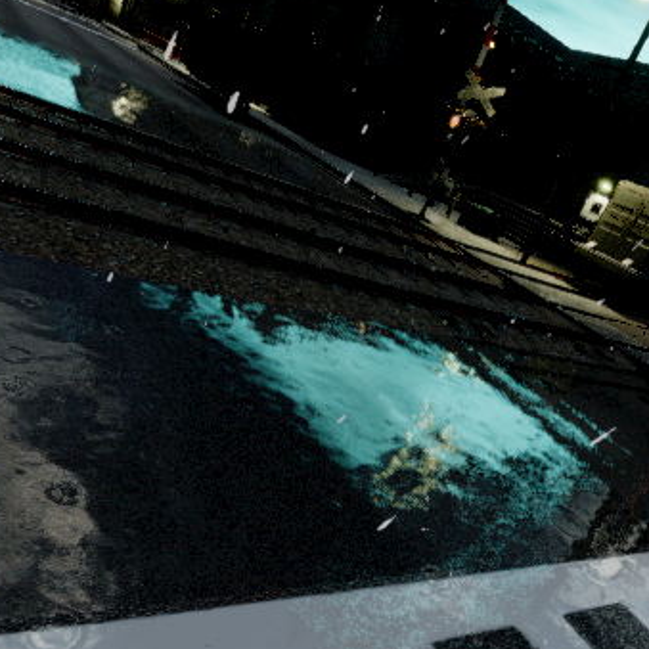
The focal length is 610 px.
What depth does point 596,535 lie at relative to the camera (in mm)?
5905

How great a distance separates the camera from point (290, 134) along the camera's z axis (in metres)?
33.1

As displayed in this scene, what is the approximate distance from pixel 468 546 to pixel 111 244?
5.38 m

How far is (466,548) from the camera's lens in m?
4.82

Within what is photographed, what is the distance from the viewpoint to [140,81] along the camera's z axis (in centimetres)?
2912

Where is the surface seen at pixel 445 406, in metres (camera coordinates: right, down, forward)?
(1.48, 1.01, 7.39)

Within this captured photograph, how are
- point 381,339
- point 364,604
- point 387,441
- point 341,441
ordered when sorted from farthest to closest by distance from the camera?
point 381,339 > point 387,441 > point 341,441 > point 364,604

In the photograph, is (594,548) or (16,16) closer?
(594,548)

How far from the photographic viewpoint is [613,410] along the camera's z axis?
10288 mm

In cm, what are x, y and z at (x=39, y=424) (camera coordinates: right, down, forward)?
(-192, 68, 419)

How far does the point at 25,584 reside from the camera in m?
3.05

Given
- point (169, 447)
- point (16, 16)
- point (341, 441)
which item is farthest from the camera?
point (16, 16)

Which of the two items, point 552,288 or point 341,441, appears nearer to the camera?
point 341,441

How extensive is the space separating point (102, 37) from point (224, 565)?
53699 mm

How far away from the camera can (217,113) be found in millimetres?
30032

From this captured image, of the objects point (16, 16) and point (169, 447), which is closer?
point (169, 447)

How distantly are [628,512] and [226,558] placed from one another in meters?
5.05

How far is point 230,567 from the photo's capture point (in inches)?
145

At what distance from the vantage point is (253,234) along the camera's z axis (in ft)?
35.5

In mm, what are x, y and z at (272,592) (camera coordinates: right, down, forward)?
(-301, 1601, 3619)

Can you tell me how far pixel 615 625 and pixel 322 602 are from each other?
8.42 ft

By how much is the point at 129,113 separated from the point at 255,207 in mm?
7831

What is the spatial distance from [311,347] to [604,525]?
147 inches
